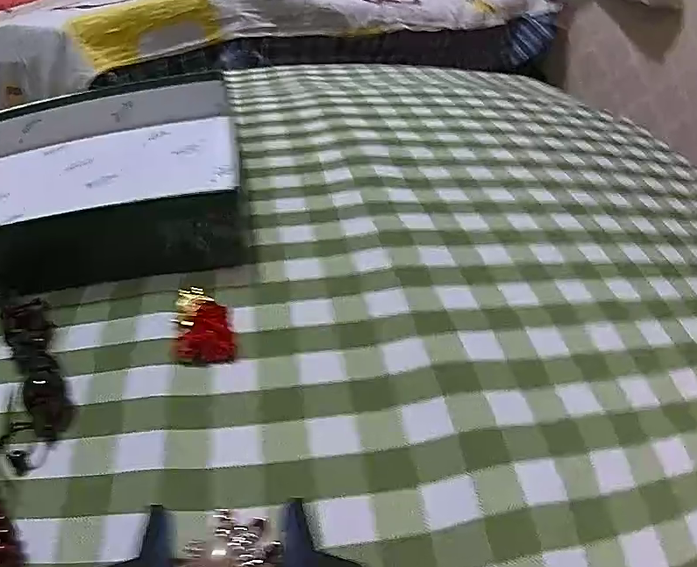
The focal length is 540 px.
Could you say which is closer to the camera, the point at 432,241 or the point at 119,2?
the point at 432,241

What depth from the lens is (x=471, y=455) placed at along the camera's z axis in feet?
0.488

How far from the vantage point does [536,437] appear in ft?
0.511

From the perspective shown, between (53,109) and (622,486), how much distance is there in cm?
40.8

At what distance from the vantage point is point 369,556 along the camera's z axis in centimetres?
12.2

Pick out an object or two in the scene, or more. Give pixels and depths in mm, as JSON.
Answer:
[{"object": "red charm", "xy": [206, 331], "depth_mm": 176}]

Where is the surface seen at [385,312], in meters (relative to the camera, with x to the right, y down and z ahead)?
(0.014, 0.011, 0.200)

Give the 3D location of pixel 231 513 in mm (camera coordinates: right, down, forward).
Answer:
(-30, 60, 129)

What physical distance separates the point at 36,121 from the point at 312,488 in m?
0.352

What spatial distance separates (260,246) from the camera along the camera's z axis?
23.7 cm

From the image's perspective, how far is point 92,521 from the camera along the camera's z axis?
4.82 inches

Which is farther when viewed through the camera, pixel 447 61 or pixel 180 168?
pixel 447 61

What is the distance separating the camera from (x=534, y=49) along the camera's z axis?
1351 mm

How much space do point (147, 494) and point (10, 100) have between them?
84.5 centimetres

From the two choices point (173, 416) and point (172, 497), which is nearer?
point (172, 497)

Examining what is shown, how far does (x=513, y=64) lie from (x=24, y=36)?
1208 mm

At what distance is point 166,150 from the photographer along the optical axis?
0.326 metres

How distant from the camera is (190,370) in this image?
0.563ft
